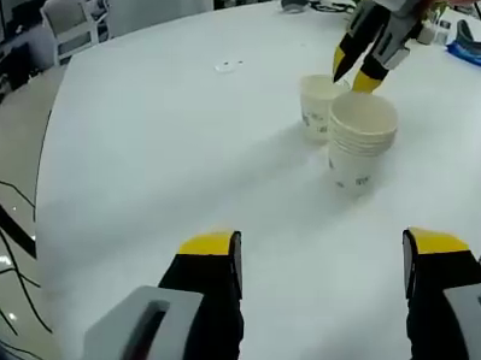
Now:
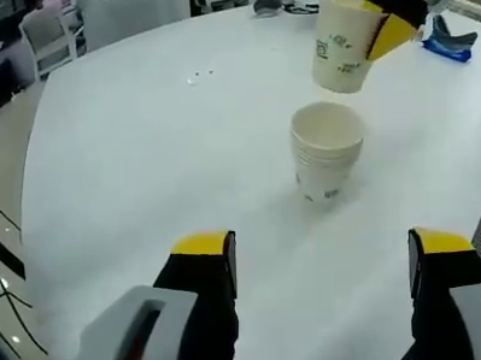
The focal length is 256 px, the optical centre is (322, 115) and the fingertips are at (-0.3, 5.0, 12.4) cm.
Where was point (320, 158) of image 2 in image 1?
[355, 144]
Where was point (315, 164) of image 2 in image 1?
[350, 150]
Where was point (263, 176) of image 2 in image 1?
[291, 164]
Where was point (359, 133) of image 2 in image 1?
[394, 121]
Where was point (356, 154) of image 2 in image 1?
[389, 143]
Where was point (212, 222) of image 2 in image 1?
[235, 209]
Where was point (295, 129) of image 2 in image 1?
[334, 114]
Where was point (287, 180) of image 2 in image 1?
[317, 167]
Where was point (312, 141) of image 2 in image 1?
[352, 125]
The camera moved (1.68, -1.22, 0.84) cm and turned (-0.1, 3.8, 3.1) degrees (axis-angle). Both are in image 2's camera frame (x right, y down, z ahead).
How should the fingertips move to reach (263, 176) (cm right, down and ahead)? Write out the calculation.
Match in image 1: (291, 164)
Lens distortion: too large to triangulate
Estimated depth ≈ 33.3 cm
Right of the camera ≈ -8.0 cm
Down from the camera ≈ 8.3 cm
From the fingertips = (right, down, depth) − fingertips = (-8.0, 8.3, 33.3) − (-0.3, 5.0, 12.4) = (-7.7, 3.3, 20.9) cm
Is that point where the fingertips would close? no
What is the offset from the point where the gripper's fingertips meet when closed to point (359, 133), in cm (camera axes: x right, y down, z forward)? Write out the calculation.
Match in image 1: (394, 121)
Lens distortion: too large to triangulate
Estimated depth ≈ 25.3 cm
Right of the camera = (x − centre x) × depth / focal length = (359 − 322) × 25.3 / 256 = 3.7 cm
Down from the camera = (y − centre y) × depth / focal length = (133 − 115) × 25.3 / 256 = 1.8 cm
From the fingertips = (right, down, depth) − fingertips = (3.7, 1.8, 25.3) − (-0.3, 5.0, 12.4) = (4.0, -3.2, 12.9) cm
Is that point where the fingertips would close? no
